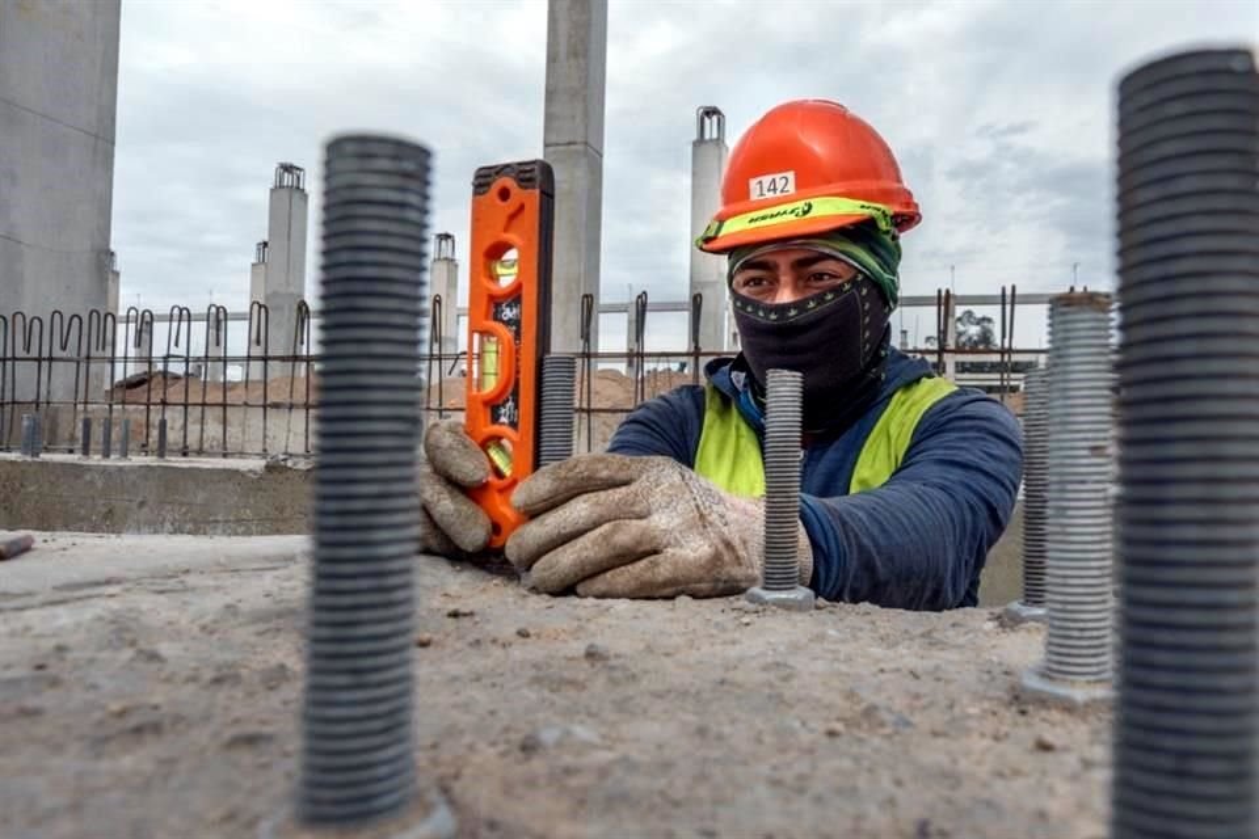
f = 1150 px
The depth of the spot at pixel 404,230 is 36.7 centimetres.
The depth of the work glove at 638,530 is 64.3 centimetres.
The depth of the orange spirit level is 74.2 centimetres.
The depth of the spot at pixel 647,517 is 65.7 centimetres.
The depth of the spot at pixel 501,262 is 75.1 centimetres.
